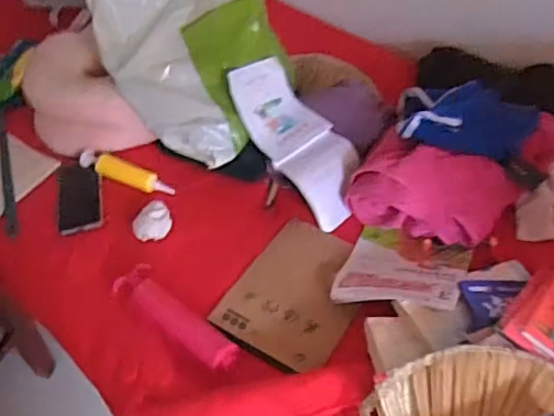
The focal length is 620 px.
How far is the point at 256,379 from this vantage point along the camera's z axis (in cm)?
78.7

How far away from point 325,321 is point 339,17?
0.652 metres

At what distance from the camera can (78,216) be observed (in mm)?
1035

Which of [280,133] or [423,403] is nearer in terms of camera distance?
[423,403]

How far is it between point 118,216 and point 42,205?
0.137 m

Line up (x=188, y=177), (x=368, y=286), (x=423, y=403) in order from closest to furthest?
(x=423, y=403) < (x=368, y=286) < (x=188, y=177)

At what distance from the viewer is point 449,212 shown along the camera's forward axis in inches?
37.63

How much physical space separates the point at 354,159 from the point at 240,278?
0.928 feet

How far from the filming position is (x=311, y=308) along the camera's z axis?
894 mm

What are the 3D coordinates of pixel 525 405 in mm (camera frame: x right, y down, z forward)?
(296, 235, 723)

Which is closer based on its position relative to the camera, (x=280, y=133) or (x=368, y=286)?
(x=368, y=286)

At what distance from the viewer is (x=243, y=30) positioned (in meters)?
1.029

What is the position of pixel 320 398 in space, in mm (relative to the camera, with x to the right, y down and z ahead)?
(54, 238, 769)

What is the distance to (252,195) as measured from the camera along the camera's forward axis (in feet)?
3.482

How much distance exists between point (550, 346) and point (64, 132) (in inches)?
33.33

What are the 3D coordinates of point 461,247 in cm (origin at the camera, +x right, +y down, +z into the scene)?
(28.9, 6.1, 95.7)

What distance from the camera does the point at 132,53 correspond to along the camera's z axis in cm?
103.9

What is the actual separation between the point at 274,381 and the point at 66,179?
528mm

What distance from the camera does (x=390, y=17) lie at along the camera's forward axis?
121.8cm

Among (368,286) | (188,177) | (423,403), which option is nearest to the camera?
(423,403)

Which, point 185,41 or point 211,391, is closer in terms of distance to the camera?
point 211,391

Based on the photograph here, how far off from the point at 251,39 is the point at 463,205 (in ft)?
1.456

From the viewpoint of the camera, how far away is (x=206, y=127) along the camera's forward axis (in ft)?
3.306
